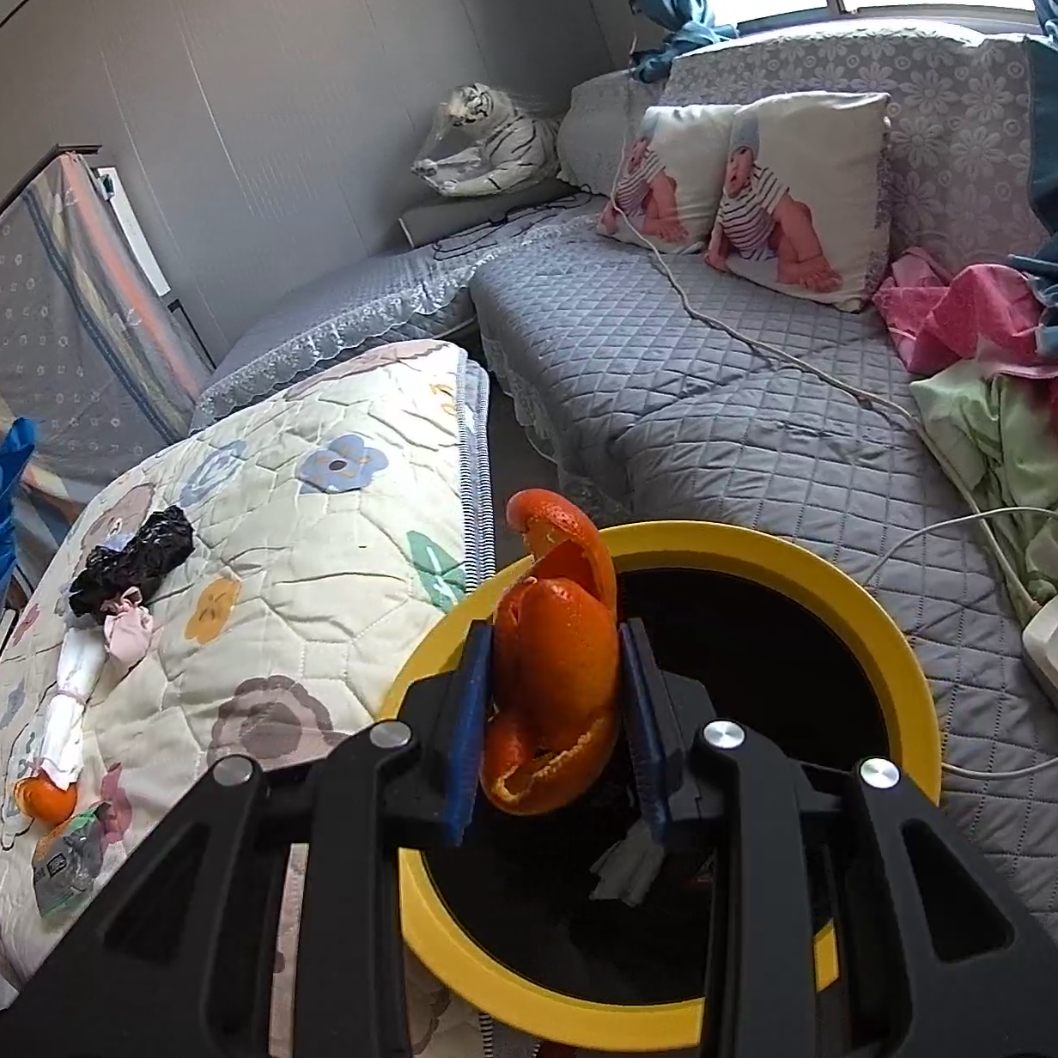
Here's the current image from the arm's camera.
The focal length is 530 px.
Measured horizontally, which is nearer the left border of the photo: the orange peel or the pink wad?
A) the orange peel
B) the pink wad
B
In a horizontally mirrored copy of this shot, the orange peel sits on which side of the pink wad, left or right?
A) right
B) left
B
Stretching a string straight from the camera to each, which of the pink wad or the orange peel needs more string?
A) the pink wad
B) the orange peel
A
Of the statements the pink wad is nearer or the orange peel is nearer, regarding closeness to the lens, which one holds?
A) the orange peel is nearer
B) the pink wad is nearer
A
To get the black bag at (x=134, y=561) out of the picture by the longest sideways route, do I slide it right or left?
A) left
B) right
B
